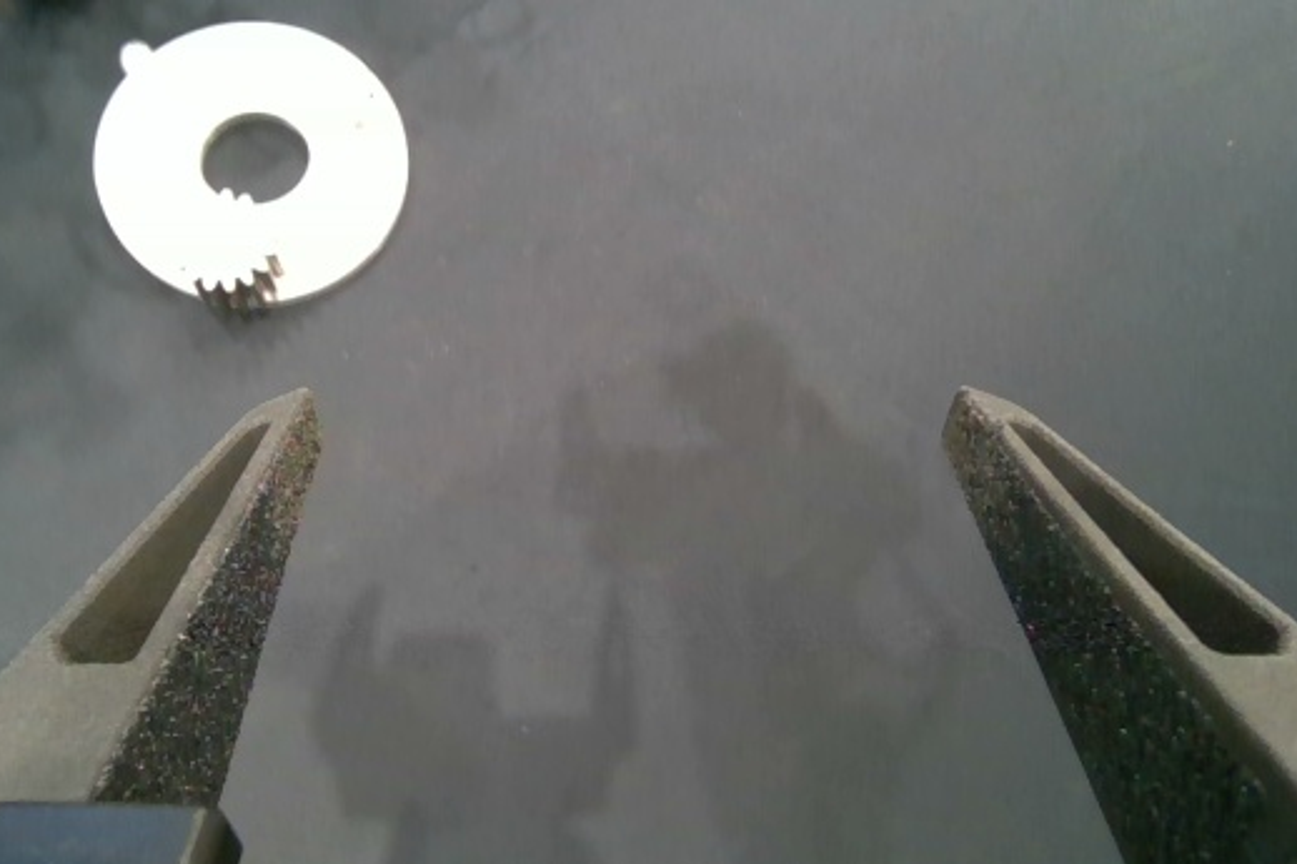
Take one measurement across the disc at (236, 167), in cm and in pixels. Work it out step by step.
True size ≈ 13.7 cm
Endpoints: (100, 196), (403, 133)
Size in pixels = sqrt((403 - 100)^2 + (196 - 133)^2) = 309 px
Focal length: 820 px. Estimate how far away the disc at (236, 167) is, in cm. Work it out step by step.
Depth = focal length * true size / size in pixels = 820 * 13.7 / 309 = 36.4 cm
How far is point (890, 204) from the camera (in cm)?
41.1
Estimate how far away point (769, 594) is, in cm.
36.6
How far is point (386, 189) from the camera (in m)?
0.38
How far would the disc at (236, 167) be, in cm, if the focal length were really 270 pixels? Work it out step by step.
Depth = focal length * true size / size in pixels = 270 * 13.7 / 309 = 12.0 cm
